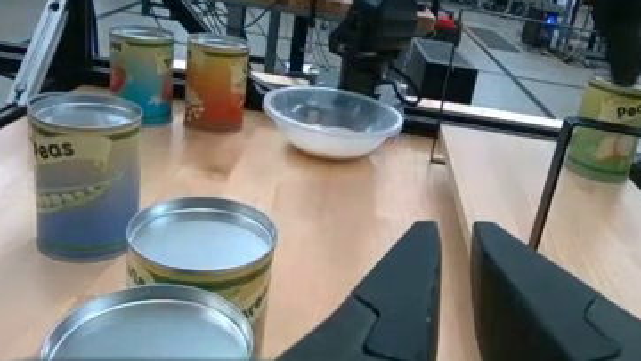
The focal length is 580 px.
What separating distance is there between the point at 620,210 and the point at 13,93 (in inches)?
25.49

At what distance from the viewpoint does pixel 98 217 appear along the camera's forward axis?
1.327 feet

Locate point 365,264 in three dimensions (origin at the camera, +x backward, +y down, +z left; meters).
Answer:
(-0.453, 0.065, -0.037)

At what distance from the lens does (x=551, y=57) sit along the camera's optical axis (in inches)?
160.53

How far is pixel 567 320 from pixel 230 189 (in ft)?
1.613

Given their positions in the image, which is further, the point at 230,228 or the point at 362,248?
the point at 362,248

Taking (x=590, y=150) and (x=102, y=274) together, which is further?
(x=590, y=150)

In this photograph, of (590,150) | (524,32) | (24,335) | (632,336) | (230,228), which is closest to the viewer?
(632,336)

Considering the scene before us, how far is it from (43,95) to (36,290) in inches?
16.02

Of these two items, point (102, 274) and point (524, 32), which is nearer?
point (102, 274)

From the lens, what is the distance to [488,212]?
0.462m

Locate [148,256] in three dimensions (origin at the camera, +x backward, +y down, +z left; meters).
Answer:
(-0.255, 0.032, 0.071)

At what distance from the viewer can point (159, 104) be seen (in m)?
0.655

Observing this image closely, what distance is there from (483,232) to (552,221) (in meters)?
0.416

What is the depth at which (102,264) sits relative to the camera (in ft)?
1.369

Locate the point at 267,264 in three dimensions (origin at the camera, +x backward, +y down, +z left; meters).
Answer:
(-0.277, 0.039, 0.023)

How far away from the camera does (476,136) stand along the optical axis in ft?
2.097

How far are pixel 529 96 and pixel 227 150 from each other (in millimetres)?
2883

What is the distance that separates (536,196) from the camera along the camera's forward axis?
0.503m

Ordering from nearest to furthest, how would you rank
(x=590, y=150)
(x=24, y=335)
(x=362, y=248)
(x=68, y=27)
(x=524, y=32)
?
(x=24, y=335), (x=362, y=248), (x=590, y=150), (x=68, y=27), (x=524, y=32)

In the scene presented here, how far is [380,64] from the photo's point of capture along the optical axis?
73.3cm

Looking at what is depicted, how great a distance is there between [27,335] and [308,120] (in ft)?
1.365

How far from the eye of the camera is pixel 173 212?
285mm
